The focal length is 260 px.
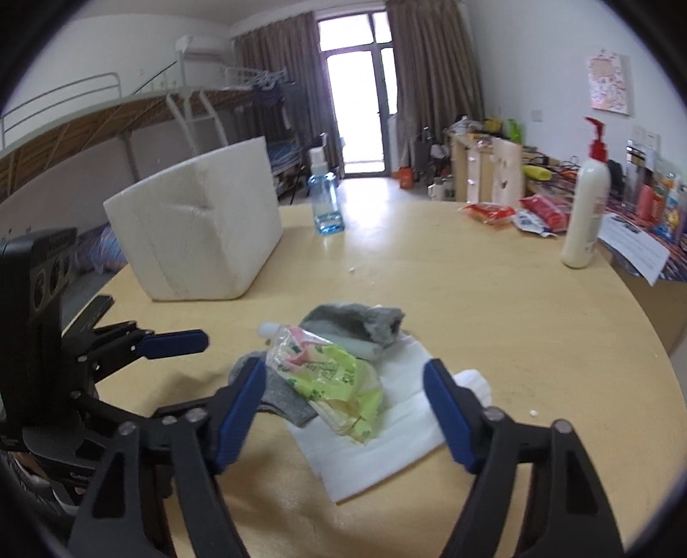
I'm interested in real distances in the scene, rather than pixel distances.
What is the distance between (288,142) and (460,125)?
2.264 metres

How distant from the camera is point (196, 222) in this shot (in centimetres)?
22.2

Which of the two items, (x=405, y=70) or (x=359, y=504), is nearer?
(x=359, y=504)

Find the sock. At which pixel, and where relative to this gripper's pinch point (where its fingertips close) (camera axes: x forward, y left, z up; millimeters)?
(352,321), offset (47, -4, 17)

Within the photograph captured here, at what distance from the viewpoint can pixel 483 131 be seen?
6.392ft

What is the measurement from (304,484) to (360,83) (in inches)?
155.16

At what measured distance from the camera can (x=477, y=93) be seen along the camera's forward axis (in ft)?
7.360

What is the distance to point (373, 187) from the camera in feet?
10.128

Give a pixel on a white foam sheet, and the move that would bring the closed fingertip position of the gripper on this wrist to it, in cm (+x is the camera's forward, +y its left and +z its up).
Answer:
[387,434], offset (0.5, -2.4, -4.5)

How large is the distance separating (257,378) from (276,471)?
8.1 cm

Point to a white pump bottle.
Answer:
[585,214]

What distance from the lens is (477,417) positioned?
7.0 cm

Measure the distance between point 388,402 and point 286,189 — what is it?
340.0 cm

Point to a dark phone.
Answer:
(92, 312)

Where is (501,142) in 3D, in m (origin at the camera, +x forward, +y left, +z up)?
(0.699, -0.561, 0.535)

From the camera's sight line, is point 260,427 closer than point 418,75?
Yes

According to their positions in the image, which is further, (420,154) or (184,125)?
(420,154)

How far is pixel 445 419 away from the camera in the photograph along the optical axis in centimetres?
8.3

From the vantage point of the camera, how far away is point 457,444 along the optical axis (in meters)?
0.069

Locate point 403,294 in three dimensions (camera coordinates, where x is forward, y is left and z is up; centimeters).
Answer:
(25.5, -5.8, -0.2)

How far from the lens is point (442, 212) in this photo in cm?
40.9

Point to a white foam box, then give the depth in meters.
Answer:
[197,222], 0.222 meters
